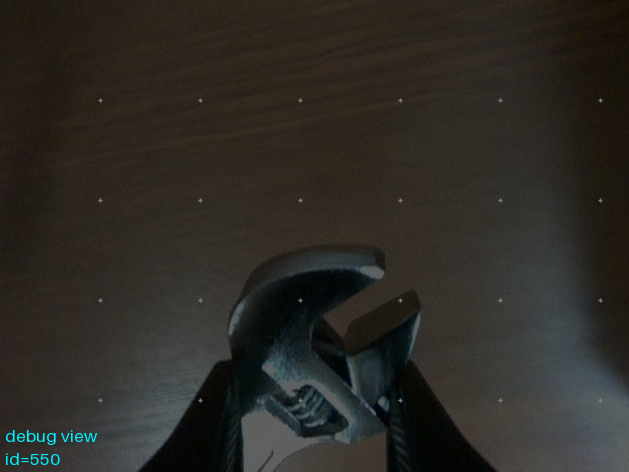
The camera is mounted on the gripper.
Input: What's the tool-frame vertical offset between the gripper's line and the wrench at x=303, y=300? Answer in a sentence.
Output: Seen from the wrist camera, the wrench at x=303, y=300 sits off the gripper axis vertically, at 22 millimeters up.
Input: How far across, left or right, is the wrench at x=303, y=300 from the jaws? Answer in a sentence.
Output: The left/right gap between the gripper fingers and the wrench at x=303, y=300 measures 3 millimeters to the left.
